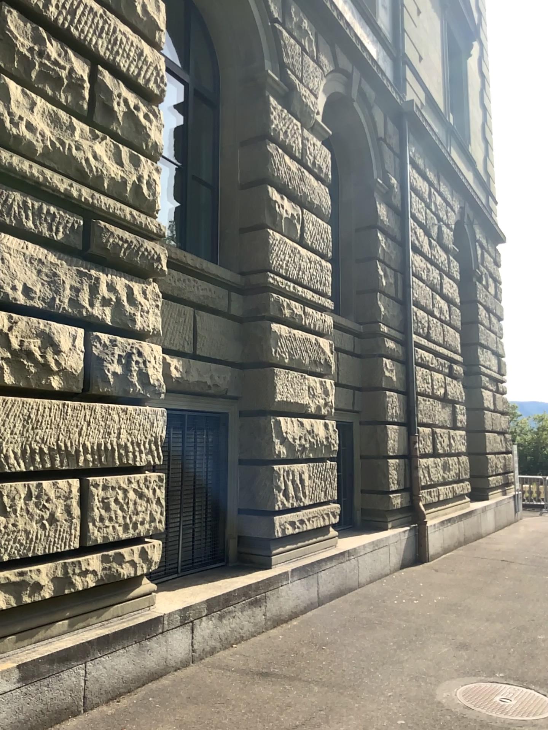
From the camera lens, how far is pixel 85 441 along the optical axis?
4090 millimetres

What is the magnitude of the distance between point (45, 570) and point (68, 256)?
206 cm

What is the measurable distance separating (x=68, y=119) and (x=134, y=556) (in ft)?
10.4

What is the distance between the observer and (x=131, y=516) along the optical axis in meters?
4.43

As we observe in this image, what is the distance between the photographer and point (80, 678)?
375cm

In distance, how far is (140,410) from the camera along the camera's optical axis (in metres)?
4.60

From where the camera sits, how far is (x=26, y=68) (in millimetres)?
4012

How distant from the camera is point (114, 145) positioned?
474cm

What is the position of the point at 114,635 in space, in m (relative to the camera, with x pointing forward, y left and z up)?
(3.98, 1.04, -1.83)

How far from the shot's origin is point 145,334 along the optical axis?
189 inches

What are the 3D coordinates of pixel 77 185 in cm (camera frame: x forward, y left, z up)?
(432, 140, 123)

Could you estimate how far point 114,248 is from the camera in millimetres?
4570

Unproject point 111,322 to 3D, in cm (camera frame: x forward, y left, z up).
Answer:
(445, 119, 26)

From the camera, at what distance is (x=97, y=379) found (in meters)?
4.24
